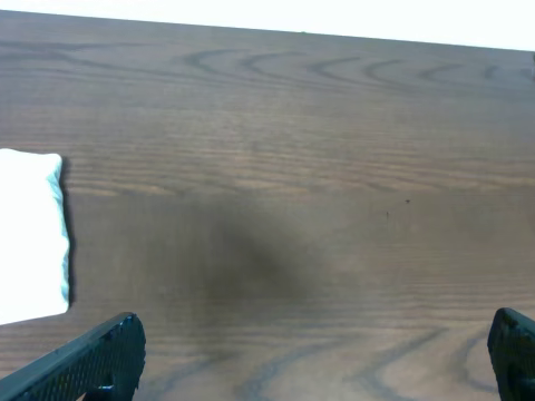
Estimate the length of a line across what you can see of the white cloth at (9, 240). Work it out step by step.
Actual size ≈ 17.0 cm
Edges: (9, 149), (9, 322)
Apparent size = 322 − 149 = 173 px
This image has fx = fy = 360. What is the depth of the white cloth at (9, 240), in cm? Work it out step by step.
Distance = focal length × actual size / apparent size = 360 × 17.0 / 173 = 35.4 cm
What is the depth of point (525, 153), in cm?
56.7
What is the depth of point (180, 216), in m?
0.406
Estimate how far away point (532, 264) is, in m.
0.450
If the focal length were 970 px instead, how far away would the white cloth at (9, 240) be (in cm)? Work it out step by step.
Distance = focal length × actual size / apparent size = 970 × 17.0 / 173 = 95.3 cm
